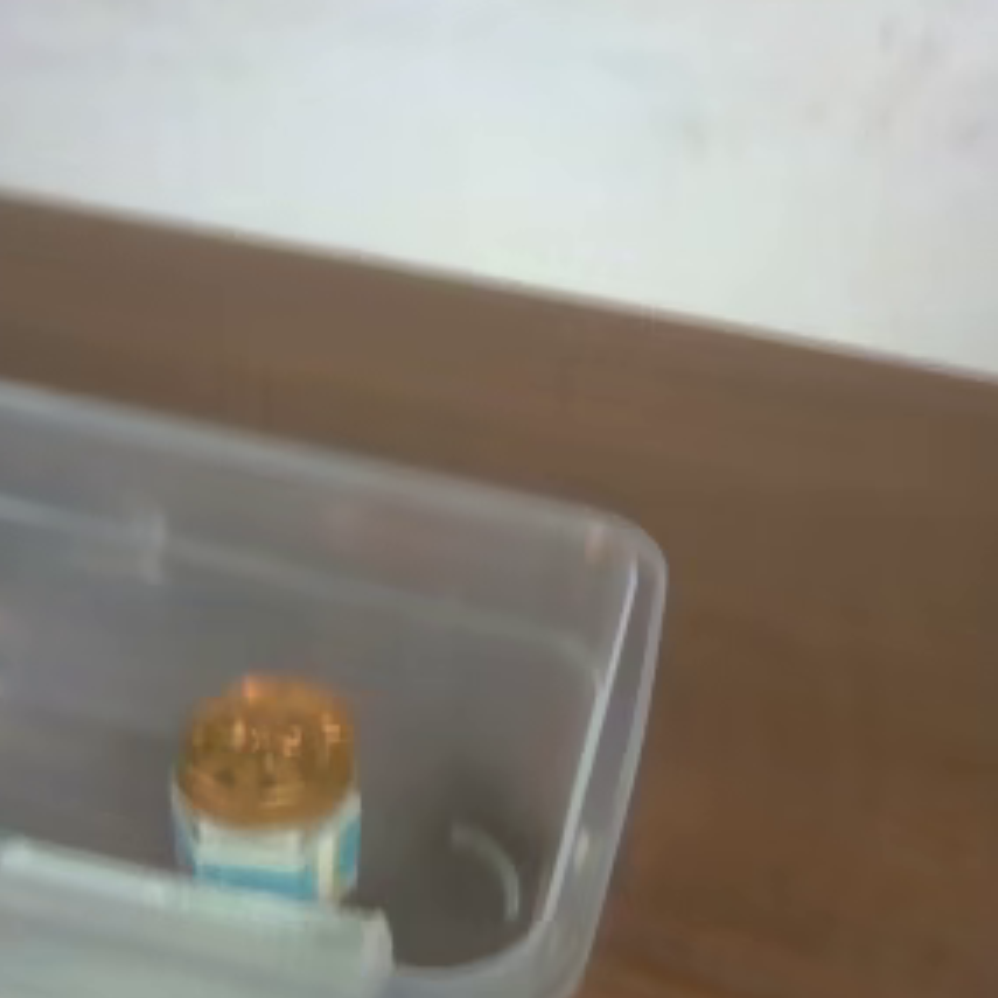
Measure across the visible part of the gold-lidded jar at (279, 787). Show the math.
Real size: about 4.0 cm
Edge pixels: (173, 787), (355, 787)
Apparent size = 355 - 173 = 182 px
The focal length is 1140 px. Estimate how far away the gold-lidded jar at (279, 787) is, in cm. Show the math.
Distance from the camera = focal length * real size / apparent size = 1140 * 4.0 / 182 = 25.1 cm
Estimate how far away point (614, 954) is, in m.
0.285
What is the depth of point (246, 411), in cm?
48.7
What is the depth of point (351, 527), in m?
0.275
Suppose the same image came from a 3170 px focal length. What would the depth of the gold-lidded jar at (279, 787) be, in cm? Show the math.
Distance from the camera = focal length * real size / apparent size = 3170 * 4.0 / 182 = 69.7 cm
